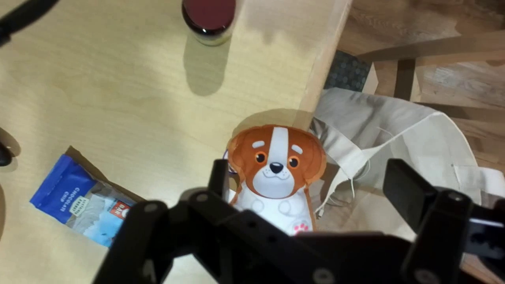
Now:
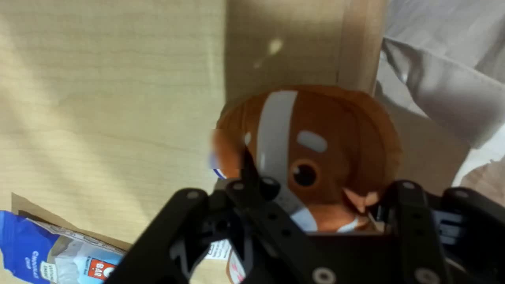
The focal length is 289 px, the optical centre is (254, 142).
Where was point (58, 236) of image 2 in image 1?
[97, 181]
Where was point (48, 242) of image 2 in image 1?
[90, 183]
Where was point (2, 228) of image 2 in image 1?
[52, 169]
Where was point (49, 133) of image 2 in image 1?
[123, 113]
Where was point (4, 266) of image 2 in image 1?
[30, 201]
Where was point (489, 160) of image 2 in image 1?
[347, 178]
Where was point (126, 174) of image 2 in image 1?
[162, 150]
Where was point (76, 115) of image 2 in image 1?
[148, 108]
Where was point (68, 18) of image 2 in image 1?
[170, 59]
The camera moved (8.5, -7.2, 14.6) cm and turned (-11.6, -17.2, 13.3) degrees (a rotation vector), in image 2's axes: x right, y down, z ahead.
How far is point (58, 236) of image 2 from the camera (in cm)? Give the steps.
Same point in image 1: (97, 181)
Lens distortion: small
Corrected for the turn = (97, 181) rotated by (11.6, 17.2, -13.3) degrees = (202, 143)
Disparity in x = 202 - 58 = 144 px
Pixels from centre = 202 - 254 = -52 px
Depth = (focal length * move right - pixels from centre * move ahead) / disparity = (289 * 8.5 - (-52) * 14.6) / 144 = (2456.5 - (-759.2)) / 144 = 3215.7 / 144 = 22.3 cm
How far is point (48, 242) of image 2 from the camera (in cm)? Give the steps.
Same point in image 1: (90, 183)
Lens distortion: small
Corrected for the turn = (90, 183) rotated by (11.6, 17.2, -13.3) degrees = (197, 146)
Disparity in x = 197 - 48 = 149 px
Pixels from centre = 197 - 254 = -57 px
Depth = (focal length * move right - pixels from centre * move ahead) / disparity = (289 * 8.5 - (-57) * 14.6) / 149 = (2456.5 - (-832.2)) / 149 = 3288.7 / 149 = 22.1 cm
